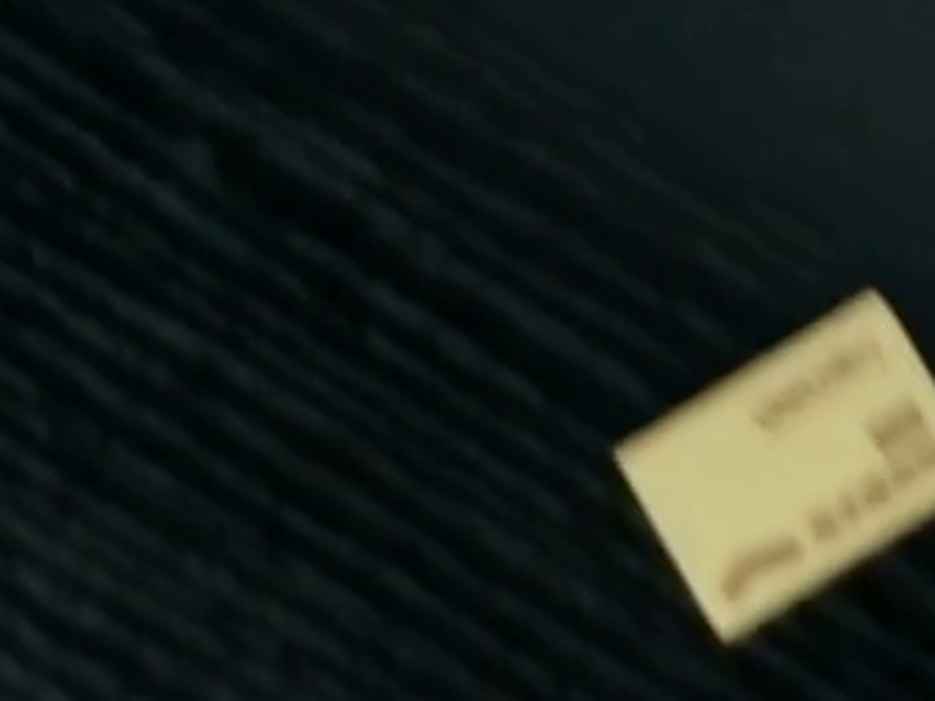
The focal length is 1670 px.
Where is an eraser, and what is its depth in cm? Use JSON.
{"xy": [800, 460], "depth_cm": 18.4}
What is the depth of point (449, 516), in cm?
18.3
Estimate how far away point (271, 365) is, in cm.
18.1
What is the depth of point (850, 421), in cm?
18.4
